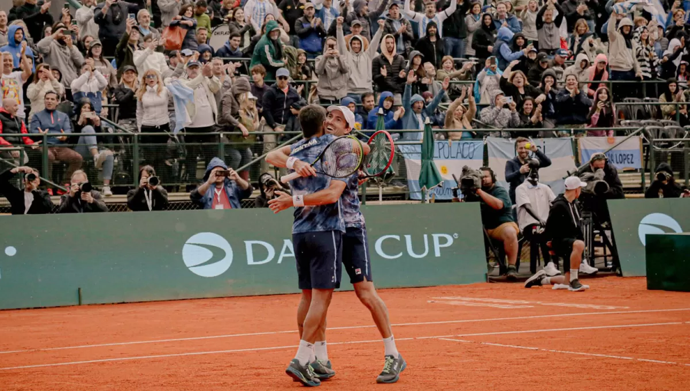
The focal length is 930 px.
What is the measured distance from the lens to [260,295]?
50.5 ft

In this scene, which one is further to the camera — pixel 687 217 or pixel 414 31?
pixel 414 31

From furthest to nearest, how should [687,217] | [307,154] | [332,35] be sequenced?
[332,35], [687,217], [307,154]

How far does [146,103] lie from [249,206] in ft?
8.90

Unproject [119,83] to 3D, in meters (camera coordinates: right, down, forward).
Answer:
(-4.63, -2.30, 19.06)

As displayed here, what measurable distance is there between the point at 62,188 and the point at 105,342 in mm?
6465

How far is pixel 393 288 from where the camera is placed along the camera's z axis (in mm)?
16109

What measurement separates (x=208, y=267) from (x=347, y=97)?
18.8 feet

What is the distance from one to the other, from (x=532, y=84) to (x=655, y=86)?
3811 millimetres

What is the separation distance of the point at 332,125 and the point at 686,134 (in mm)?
15975

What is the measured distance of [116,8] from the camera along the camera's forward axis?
794 inches

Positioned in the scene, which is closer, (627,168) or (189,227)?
(189,227)

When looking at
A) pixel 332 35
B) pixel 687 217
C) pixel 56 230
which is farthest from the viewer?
pixel 332 35

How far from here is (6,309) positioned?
46.3 feet

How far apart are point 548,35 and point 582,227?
29.1 feet

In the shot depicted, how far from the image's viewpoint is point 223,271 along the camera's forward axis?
1525 centimetres

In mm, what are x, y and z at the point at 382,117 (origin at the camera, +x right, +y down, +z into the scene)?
(691, -1462, 17312)

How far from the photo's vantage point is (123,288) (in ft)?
48.2

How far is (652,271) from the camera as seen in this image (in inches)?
595

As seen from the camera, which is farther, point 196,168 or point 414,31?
point 414,31

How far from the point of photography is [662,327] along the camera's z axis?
10539mm

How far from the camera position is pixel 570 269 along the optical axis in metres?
14.9

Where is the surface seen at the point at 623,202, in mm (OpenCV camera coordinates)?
(5252, 125, 17562)
